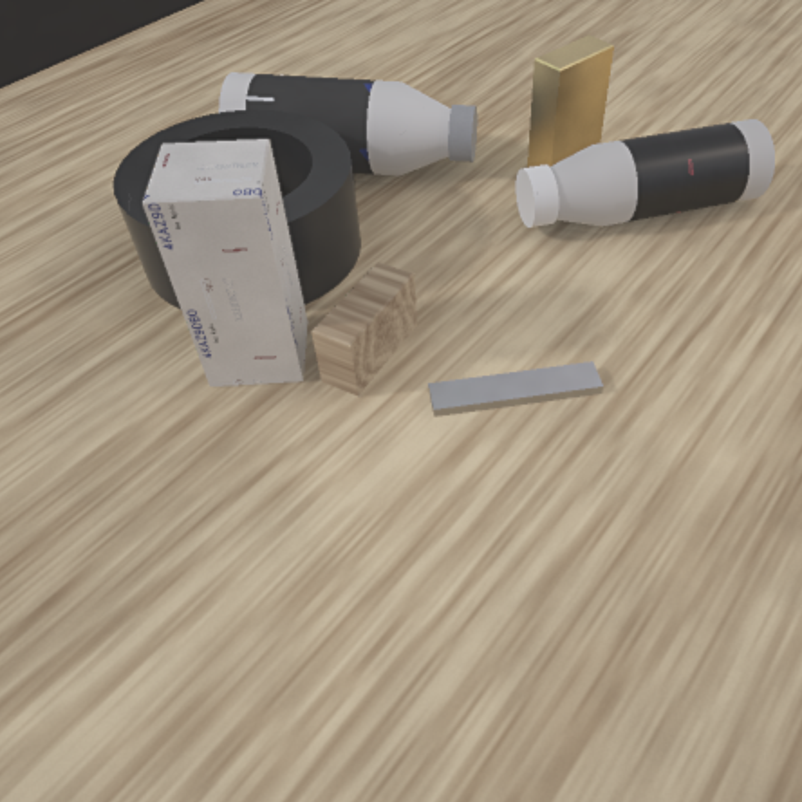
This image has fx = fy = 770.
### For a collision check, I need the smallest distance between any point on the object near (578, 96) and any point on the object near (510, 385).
15cm

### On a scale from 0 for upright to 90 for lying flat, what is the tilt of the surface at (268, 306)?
0°

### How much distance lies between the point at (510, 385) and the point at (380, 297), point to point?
7cm

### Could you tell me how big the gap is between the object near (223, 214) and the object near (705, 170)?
13cm

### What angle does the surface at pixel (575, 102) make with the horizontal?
90°

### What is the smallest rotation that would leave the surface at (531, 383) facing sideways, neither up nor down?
90°

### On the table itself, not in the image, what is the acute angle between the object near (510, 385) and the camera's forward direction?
87°

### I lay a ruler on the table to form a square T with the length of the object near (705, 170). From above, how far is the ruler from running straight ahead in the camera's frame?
13°

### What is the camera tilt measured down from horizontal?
47°

